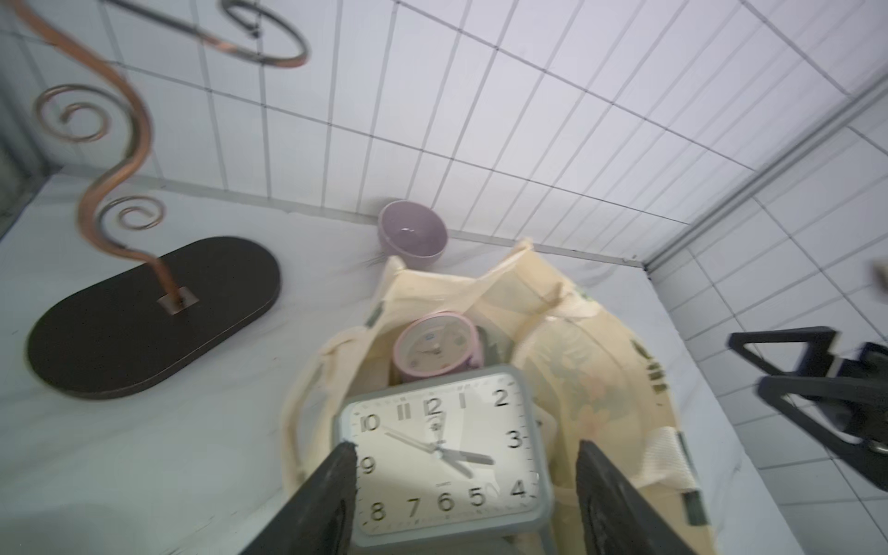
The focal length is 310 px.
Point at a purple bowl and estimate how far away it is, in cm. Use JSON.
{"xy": [411, 228], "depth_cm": 54.2}
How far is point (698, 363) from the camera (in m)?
0.780
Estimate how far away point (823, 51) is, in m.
0.478
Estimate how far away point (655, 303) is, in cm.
78.1
